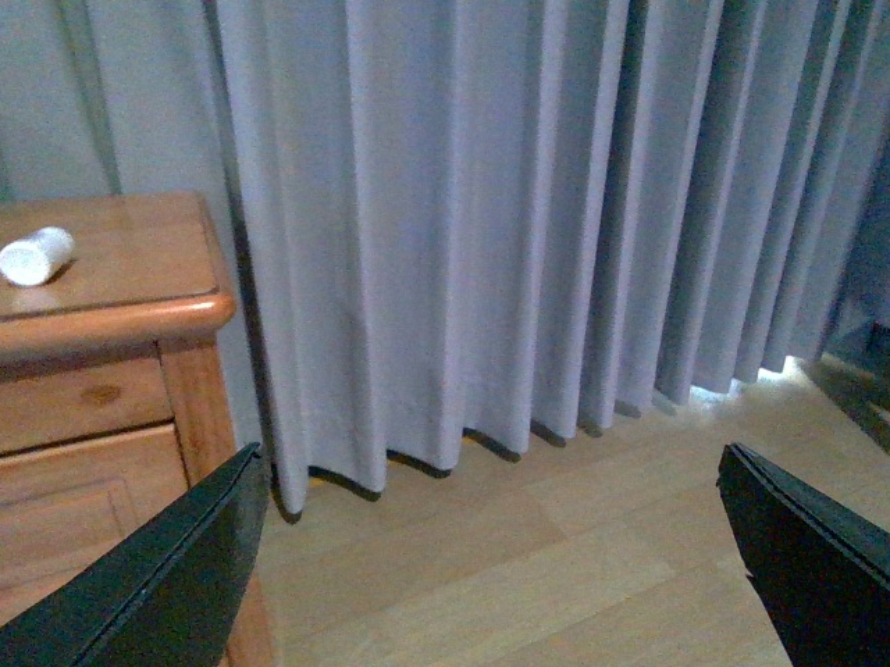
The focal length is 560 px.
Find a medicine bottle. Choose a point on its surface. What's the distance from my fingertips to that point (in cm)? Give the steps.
Where the fingertips would meet: at (488, 464), depth ≈ 10.0 cm
Medicine bottle: at (38, 254), depth ≈ 37.3 cm
Forward = object depth - fingertip depth = 37.3 - 10.0 = 27.3 cm
Right of the fingertips ≈ -28.5 cm
Down from the fingertips ≈ -8.1 cm
Total distance = √(forward² + right² + down²) = √(27.3² + (-28.5)² + (-8.1)²) = 40.3 cm
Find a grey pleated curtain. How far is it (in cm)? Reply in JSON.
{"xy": [486, 224], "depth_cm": 86.5}
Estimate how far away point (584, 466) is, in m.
1.04
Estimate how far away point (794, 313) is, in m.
1.24
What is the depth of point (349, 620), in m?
0.74
